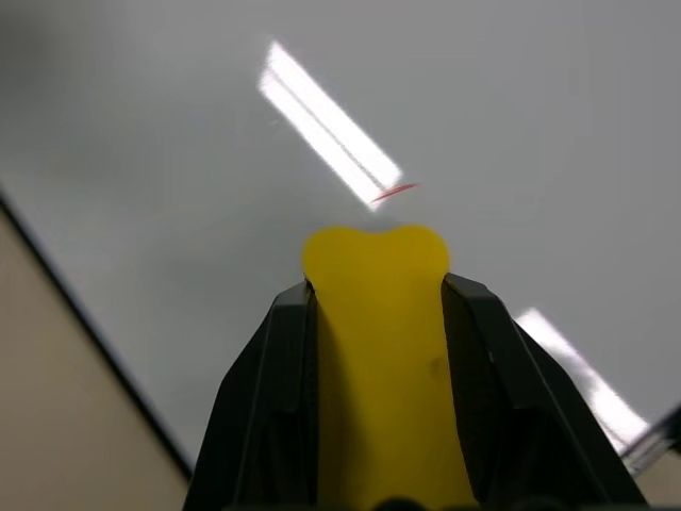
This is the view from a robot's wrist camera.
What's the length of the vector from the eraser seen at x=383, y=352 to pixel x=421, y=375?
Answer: 0.9 centimeters.
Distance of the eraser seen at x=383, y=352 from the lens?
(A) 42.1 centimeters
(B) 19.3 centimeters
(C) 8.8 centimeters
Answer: C
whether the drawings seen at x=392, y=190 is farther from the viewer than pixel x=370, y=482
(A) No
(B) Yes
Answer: B
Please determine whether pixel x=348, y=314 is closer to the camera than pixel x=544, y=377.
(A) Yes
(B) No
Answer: B
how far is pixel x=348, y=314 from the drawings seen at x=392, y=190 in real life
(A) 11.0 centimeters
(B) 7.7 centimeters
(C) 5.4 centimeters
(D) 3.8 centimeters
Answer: C
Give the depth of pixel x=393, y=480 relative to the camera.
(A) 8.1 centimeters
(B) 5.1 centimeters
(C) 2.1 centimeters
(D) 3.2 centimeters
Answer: A
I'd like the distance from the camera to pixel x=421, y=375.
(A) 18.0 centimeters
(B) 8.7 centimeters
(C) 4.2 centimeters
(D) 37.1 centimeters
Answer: B
